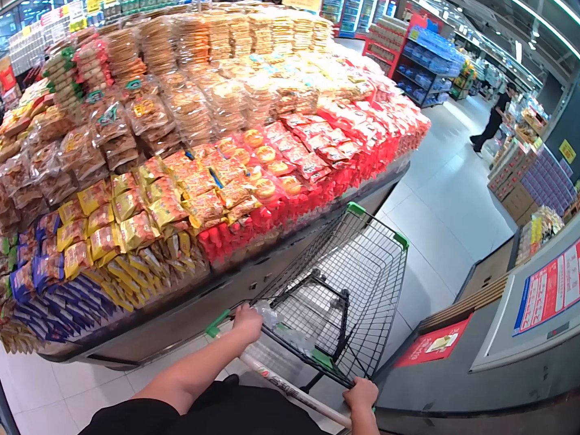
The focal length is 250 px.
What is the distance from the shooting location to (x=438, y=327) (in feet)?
4.40

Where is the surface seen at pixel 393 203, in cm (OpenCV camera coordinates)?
(102.8, -13.7, 231.5)

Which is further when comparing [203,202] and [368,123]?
[368,123]

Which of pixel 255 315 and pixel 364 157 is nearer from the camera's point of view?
pixel 255 315

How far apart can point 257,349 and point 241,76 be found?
4.760 feet

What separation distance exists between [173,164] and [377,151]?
74.6 cm

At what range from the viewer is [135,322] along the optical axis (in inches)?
27.99

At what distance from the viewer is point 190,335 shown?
1225 mm

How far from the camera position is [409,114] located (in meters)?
1.13

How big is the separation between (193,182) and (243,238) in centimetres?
22.4

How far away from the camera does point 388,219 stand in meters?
2.15

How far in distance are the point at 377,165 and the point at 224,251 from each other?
28.83 inches

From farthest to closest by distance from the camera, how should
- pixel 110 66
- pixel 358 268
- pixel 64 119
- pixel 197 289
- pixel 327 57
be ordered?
pixel 358 268 > pixel 327 57 > pixel 197 289 > pixel 110 66 > pixel 64 119

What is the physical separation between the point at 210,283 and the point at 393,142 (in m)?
0.95

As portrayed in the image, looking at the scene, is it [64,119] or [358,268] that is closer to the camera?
[64,119]

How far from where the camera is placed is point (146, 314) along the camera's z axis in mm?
726

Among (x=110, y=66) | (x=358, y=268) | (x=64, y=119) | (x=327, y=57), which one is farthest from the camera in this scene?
(x=358, y=268)

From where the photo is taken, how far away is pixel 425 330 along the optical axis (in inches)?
56.43

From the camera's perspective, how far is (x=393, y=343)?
1.43 m

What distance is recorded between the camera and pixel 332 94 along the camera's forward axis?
0.87 metres

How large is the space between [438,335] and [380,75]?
148.3 cm

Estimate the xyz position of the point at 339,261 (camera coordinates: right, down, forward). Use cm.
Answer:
(26.9, 23.4, 130.4)

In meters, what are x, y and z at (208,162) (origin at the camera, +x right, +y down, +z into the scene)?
(-0.219, -0.150, 0.637)
